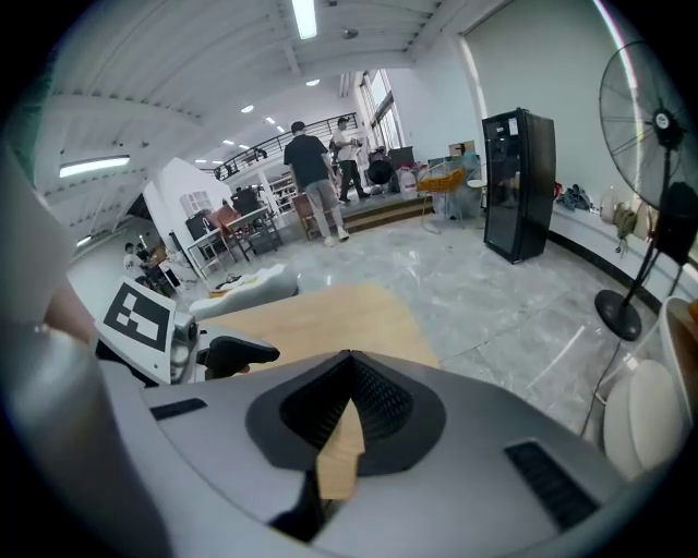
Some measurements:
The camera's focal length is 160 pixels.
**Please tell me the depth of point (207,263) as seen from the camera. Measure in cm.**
Point (207,263) sits about 308.5 cm away.

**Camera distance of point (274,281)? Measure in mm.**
The depth is 1187 mm.

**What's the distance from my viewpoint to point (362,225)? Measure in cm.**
Roughly 249.2 cm from the viewpoint.

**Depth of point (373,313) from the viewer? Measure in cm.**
39.8 cm from the camera.

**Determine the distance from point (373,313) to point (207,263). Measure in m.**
That's roughly 4.340 m.

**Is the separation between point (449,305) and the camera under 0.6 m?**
No.

